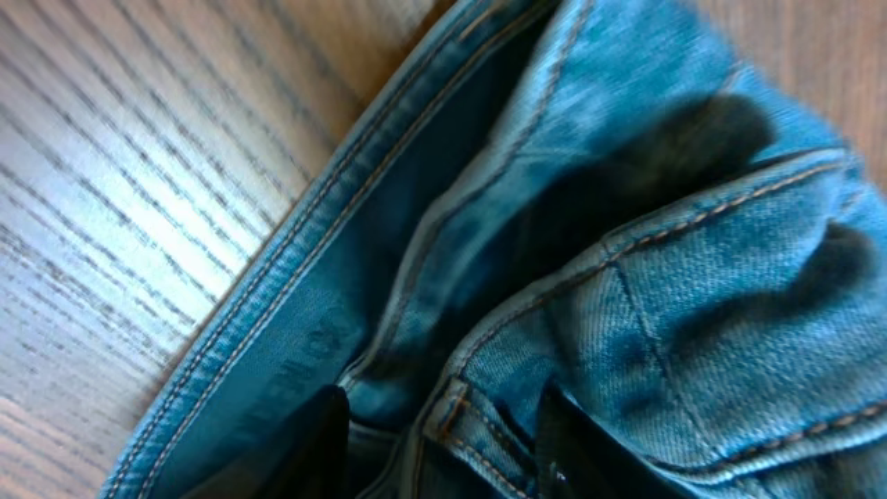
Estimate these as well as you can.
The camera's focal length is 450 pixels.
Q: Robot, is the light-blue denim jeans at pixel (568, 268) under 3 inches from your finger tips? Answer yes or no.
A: yes
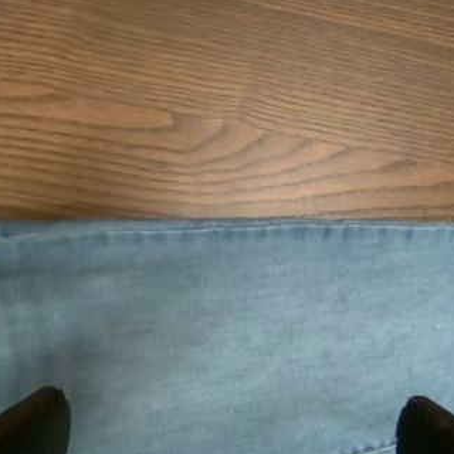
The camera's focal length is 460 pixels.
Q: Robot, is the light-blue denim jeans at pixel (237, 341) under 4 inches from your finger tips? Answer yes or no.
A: no
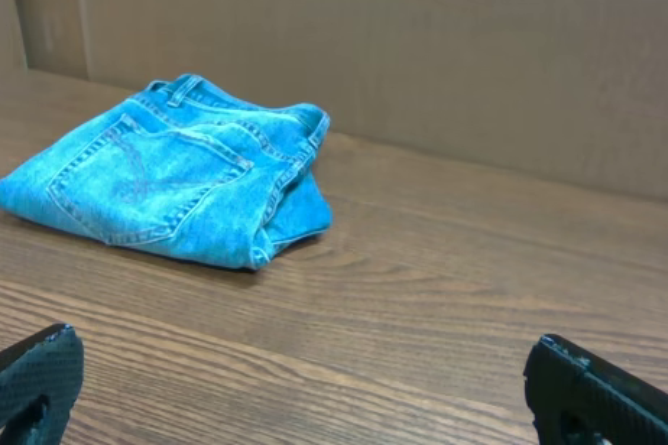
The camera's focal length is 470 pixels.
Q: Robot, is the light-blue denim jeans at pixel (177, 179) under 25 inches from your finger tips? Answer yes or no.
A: yes
